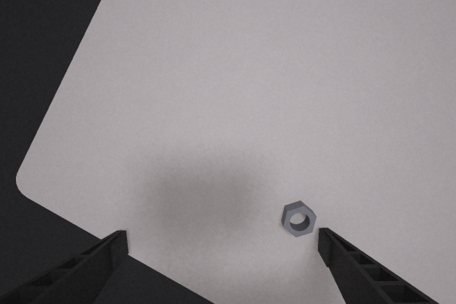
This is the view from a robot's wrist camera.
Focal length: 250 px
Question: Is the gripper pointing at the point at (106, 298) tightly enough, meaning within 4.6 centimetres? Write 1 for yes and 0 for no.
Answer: 0

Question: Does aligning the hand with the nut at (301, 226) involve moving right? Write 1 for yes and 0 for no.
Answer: 1

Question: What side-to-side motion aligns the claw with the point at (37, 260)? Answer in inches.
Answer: 4.4 inches to the left, more or less.

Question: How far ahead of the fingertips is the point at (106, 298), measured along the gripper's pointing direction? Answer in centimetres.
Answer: I'd say 0.6 centimetres.

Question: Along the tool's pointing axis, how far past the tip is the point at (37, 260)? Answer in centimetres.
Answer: About 0.7 centimetres.

